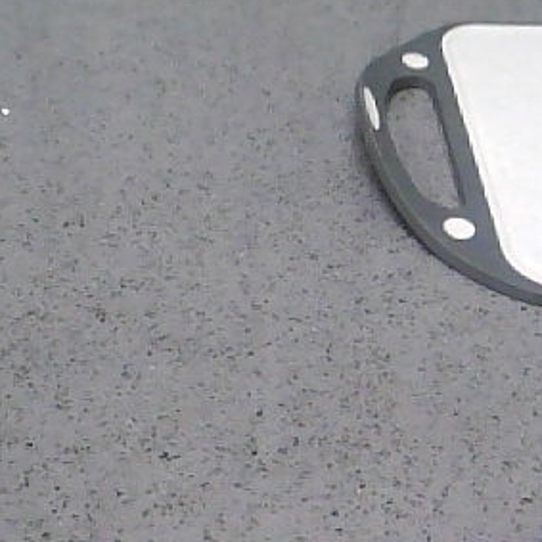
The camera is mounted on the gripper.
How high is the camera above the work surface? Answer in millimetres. The camera is at 284 mm.
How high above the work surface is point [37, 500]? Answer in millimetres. It's 0 mm up.
